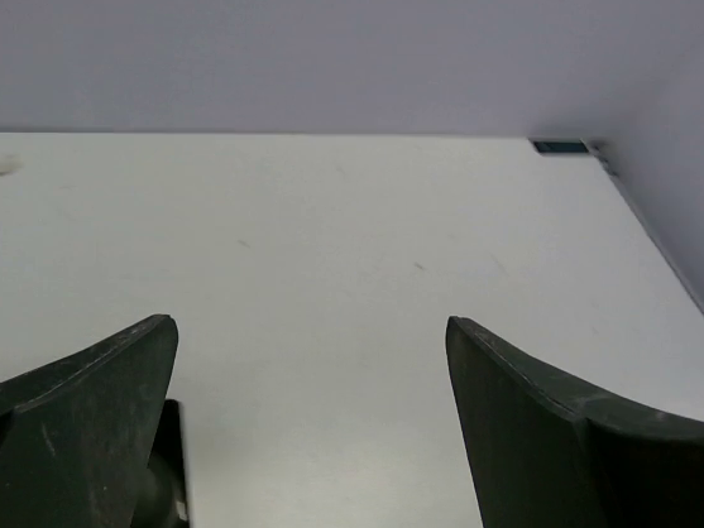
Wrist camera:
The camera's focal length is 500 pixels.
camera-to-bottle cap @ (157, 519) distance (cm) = 37.3
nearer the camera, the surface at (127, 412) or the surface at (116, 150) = surface at (127, 412)
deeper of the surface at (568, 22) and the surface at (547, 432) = surface at (568, 22)
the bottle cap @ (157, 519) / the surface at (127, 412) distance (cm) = 32.4
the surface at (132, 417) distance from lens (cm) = 11.5
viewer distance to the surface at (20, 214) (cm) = 48.5
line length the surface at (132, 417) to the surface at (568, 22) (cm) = 68.7
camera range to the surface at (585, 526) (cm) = 7.1
